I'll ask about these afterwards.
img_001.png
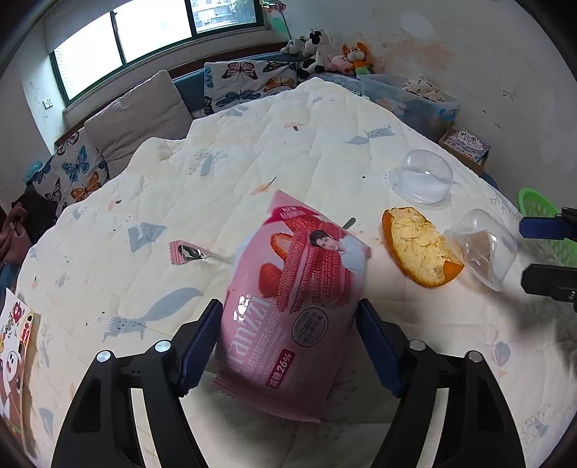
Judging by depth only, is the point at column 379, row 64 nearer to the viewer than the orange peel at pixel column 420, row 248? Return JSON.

{"value": false}

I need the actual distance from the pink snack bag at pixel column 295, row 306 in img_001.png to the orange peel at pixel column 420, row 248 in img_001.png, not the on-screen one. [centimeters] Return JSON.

{"value_cm": 9.4}

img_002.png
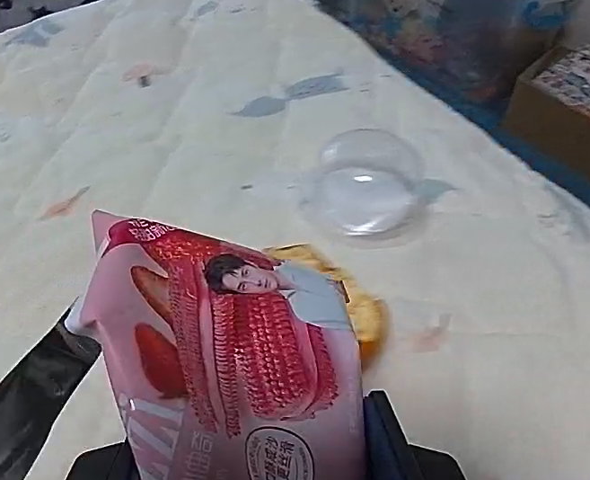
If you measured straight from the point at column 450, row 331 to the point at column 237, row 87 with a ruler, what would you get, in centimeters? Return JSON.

{"value_cm": 22.0}

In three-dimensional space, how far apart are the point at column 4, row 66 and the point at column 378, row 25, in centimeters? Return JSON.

{"value_cm": 85.8}

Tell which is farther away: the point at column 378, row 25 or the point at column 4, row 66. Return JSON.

{"value": "point at column 378, row 25"}

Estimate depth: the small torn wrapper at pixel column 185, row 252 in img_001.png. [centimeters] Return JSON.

{"value_cm": 16.9}

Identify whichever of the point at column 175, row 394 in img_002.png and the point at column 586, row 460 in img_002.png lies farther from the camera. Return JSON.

{"value": "point at column 586, row 460 in img_002.png"}

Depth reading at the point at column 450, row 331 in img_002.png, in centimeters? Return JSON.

{"value_cm": 23.4}

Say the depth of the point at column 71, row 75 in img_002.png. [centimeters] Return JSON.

{"value_cm": 36.3}

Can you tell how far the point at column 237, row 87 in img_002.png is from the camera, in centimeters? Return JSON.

{"value_cm": 36.3}

